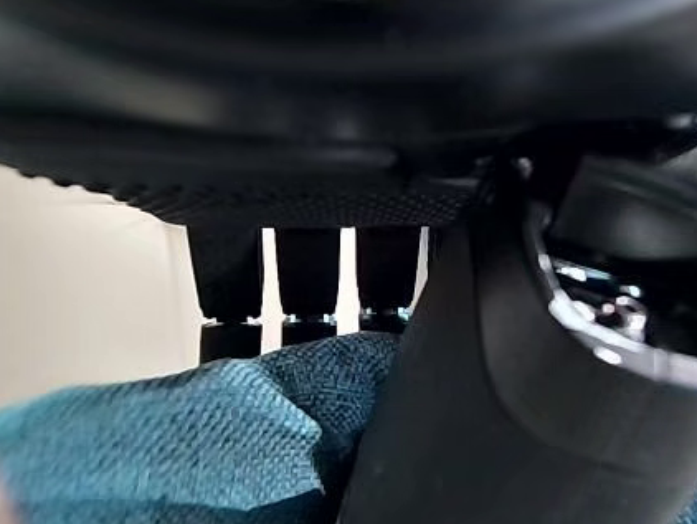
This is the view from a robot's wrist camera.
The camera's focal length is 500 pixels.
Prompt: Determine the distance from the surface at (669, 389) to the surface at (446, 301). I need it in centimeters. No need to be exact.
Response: 3cm

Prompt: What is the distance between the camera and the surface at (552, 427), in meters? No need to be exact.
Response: 0.06m

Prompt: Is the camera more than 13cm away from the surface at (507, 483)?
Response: no

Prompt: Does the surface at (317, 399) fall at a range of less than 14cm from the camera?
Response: yes

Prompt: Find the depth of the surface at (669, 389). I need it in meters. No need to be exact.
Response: 0.05m

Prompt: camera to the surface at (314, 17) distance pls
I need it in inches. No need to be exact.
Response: 2in

